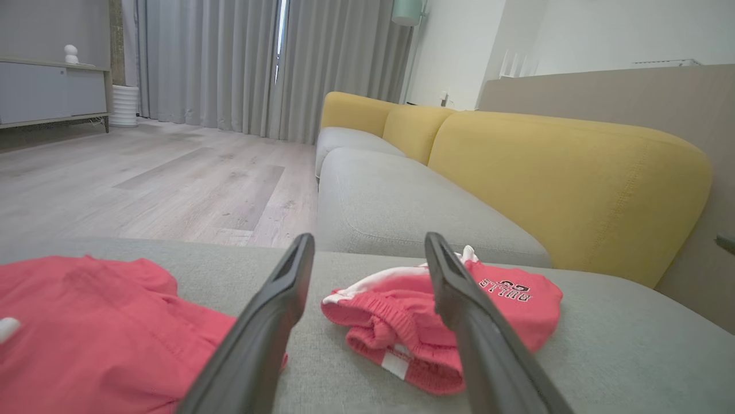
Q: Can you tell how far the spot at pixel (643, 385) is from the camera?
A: 25.8 centimetres
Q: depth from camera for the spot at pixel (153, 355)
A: 15.6 centimetres
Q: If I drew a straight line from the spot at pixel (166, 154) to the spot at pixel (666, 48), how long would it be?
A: 272.9 centimetres
